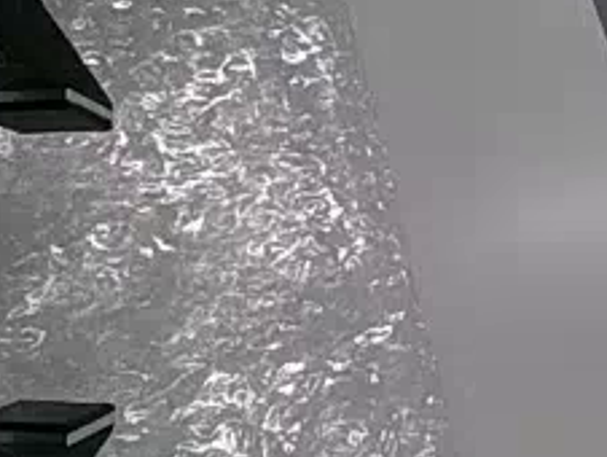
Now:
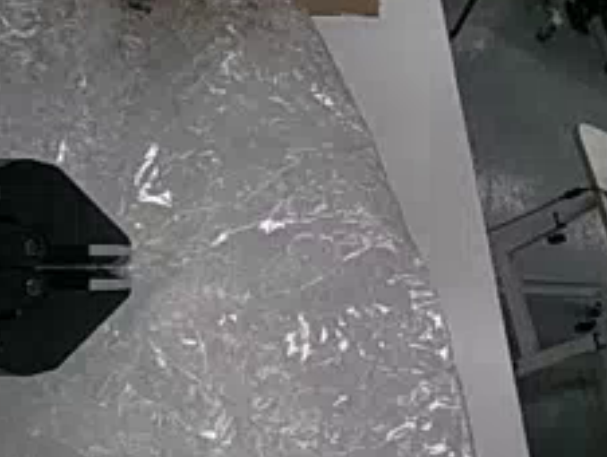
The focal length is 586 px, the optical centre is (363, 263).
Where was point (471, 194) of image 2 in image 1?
[586, 13]
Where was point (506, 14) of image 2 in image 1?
out of view
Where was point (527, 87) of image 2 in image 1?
out of view
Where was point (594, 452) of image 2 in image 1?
out of view
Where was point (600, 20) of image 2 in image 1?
out of view
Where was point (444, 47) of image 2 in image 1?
out of view
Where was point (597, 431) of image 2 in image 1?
out of view
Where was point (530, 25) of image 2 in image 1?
out of view
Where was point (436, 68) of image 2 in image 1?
out of view
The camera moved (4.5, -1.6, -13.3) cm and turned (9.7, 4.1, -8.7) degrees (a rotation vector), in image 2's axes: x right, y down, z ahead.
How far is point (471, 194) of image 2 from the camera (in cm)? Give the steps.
Match in image 1: (586, 13)
Lens distortion: small
Corrected for the turn = (586, 13) rotated by (-9.7, -4.1, 8.7) degrees = (555, 158)
Shift in x = 555 - 471 = 84 px
Pixels from centre = 555 - 363 = 192 px
Depth = (focal length * move right - pixels from centre * move ahead) / shift = (586 * 4.5 - 192 * (-13.3)) / 84 = (2637 - (-2553.6)) / 84 = 5190.6 / 84 = 61.8 cm
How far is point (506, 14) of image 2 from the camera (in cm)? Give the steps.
Match in image 1: out of view, so can't triangulate
Estimated depth ~ 283.8 cm
